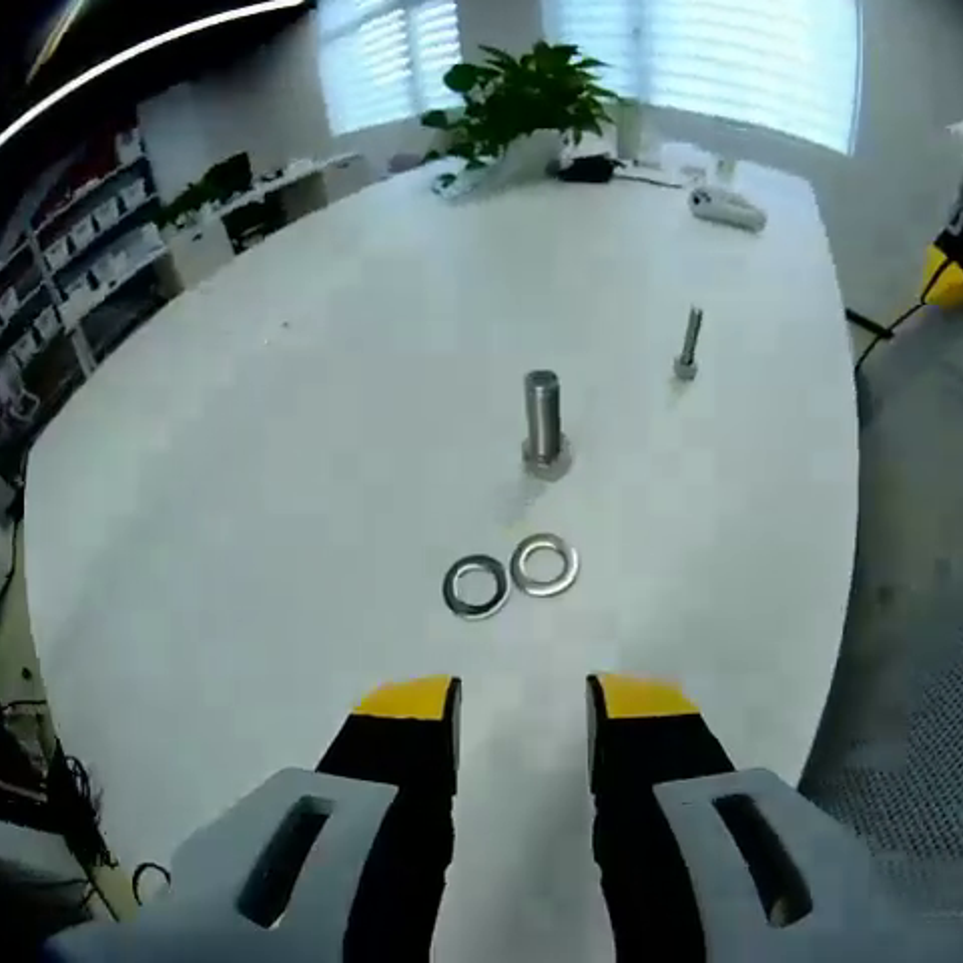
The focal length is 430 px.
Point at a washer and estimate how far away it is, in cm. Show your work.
Position in the image: (540, 542)
Endpoints: (510, 565), (578, 565)
Apparent size = 578 - 510 = 68 px
Real size ≈ 3.8 cm
Distance from the camera = focal length × real size / apparent size = 430 × 3.8 / 68 = 24.0 cm
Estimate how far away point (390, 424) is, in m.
0.312
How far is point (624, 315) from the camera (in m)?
0.376
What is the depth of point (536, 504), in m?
0.257
